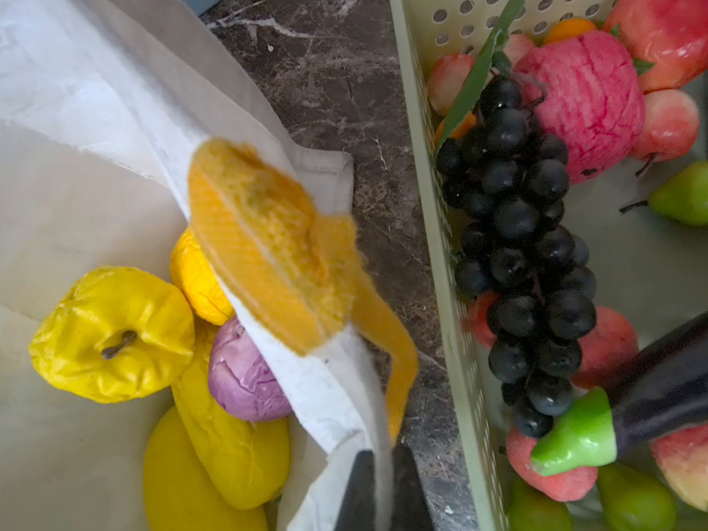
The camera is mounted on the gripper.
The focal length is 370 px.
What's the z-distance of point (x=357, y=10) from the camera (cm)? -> 28.1 centimeters
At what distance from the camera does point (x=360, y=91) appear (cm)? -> 27.1 centimeters
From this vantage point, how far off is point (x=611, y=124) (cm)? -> 16.0 centimeters
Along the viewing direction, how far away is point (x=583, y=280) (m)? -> 0.146 meters
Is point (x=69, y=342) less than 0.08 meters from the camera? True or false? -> false
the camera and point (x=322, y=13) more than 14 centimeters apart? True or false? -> true
